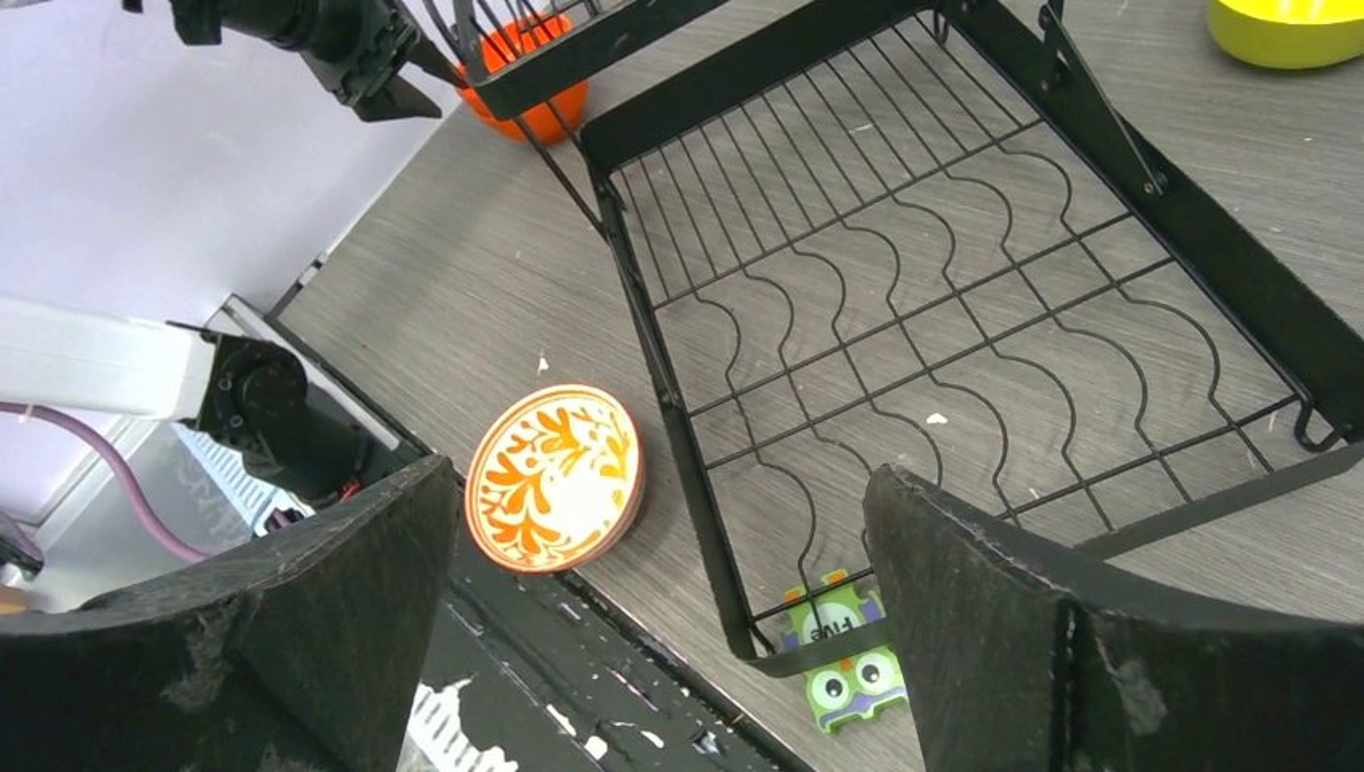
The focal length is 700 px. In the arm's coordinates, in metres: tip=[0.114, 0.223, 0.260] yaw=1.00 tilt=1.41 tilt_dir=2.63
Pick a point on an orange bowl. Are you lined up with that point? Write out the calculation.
Orange bowl: at (555, 470)
Going straight down, the gripper lands at: (831, 639)
Error right in the image ≈ -0.171 m
Error up in the image ≈ 0.126 m
Image right, in the arm's axes = (cos(yaw), sin(yaw)) = (cos(1.00), sin(1.00)) = (0.540, 0.841)
Image up, in the arm's axes = (-sin(yaw), cos(yaw)) = (-0.841, 0.540)
Move = error right * image right + error up * image up = -0.171 * (0.540, 0.841) + 0.126 * (-0.841, 0.540) = (-0.198, -0.076) m
New position = tip + move = (0.114, 0.223) + (-0.198, -0.076) = (-0.084, 0.147) m
Length of the move = sqrt((-0.198)^2 + (-0.076)^2) = 0.212 m
Lined up (within 0.02 m)? 0.212 >= 0.02, so no
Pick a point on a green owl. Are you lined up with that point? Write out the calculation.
Green owl: at (854, 684)
Going straight down, the gripper lands at: (831, 639)
Error right in the image ≈ 0.001 m
Error up in the image ≈ -0.013 m
Image right, in the arm's axes = (cos(yaw), sin(yaw)) = (cos(1.00), sin(1.00)) = (0.540, 0.841)
Image up, in the arm's axes = (-sin(yaw), cos(yaw)) = (-0.841, 0.540)
Move = error right * image right + error up * image up = 0.001 * (0.540, 0.841) + (-0.013) * (-0.841, 0.540) = (0.011, -0.006) m
New position = tip + move = (0.114, 0.223) + (0.011, -0.006) = (0.125, 0.217) m
Length of the move = sqrt(0.011^2 + (-0.006)^2) = 0.013 m
Lined up (within 0.02 m)? 0.013 < 0.02, so yes
